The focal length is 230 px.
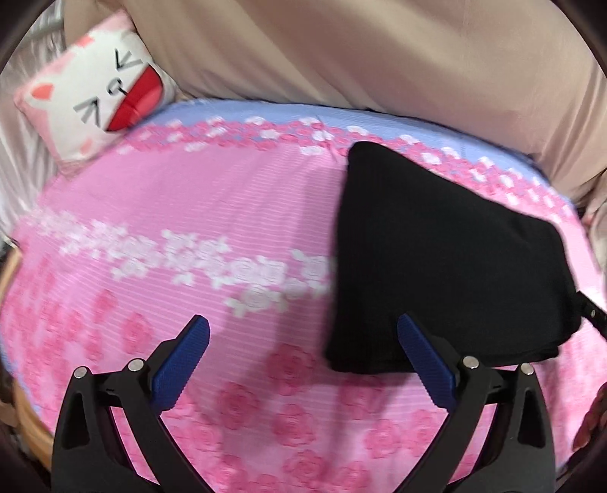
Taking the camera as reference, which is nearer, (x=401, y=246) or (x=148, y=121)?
(x=401, y=246)

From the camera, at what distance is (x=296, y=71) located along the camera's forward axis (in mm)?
368

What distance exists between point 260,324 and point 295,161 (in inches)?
8.86

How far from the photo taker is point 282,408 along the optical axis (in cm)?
13.4

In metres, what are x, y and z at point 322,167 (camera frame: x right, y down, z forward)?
(0.026, -0.106, 0.301)

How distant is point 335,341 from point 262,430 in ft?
0.283

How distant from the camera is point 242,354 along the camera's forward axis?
15.7 cm

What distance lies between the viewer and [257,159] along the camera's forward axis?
0.310 m

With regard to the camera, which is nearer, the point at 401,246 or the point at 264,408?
the point at 264,408

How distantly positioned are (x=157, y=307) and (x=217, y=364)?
0.077 m

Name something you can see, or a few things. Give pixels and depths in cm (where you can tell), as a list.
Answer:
- white cat-face pillow (91, 87)
- pink floral bed sheet (197, 212): 24.4 cm
- light blue band (265, 112)

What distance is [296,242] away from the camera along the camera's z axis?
22.1 cm

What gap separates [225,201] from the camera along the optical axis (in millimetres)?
255

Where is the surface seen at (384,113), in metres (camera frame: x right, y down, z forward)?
(0.177, -0.290, 0.427)

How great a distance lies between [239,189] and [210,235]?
7.4 centimetres

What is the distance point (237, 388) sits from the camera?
0.141 metres

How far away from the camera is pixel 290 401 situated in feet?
0.451
